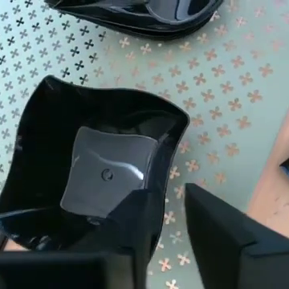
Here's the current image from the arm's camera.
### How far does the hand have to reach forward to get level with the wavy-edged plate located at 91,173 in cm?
around 4.7 centimeters

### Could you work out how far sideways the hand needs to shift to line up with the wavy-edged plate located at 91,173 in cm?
left: 4.0 centimeters

